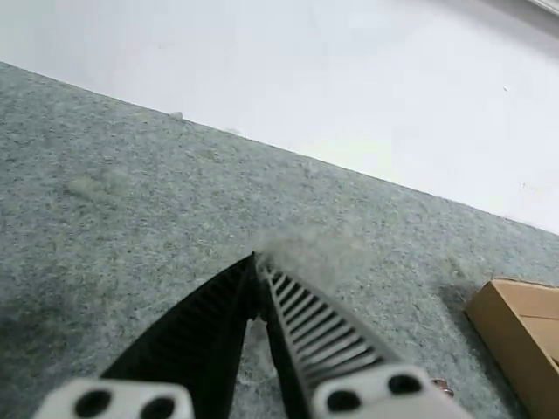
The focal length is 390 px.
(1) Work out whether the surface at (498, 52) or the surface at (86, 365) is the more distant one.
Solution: the surface at (498, 52)
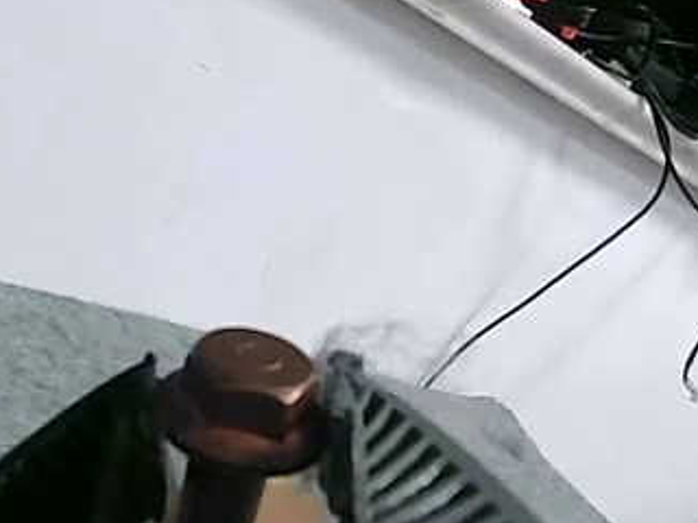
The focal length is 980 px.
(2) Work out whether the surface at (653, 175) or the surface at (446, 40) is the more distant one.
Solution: the surface at (653, 175)
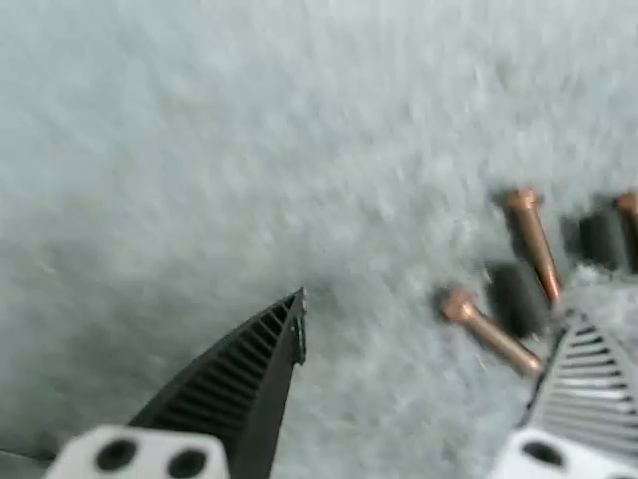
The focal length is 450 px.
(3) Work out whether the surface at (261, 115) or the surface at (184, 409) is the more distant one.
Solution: the surface at (261, 115)
